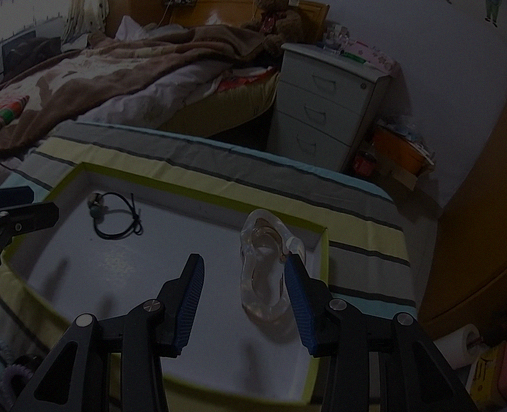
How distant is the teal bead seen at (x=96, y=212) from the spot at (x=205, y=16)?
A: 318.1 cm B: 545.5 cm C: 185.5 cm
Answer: C
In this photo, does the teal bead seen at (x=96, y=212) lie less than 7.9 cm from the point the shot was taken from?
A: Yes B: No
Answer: B
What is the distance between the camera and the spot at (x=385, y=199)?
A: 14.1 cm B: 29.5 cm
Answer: B
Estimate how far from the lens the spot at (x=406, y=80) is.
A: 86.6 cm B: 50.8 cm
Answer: A
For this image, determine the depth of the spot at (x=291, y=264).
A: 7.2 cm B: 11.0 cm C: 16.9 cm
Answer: B
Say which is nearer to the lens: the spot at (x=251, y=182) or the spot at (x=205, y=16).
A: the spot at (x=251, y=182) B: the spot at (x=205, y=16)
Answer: A
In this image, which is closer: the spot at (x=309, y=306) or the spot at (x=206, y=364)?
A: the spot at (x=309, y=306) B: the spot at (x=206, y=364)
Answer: A
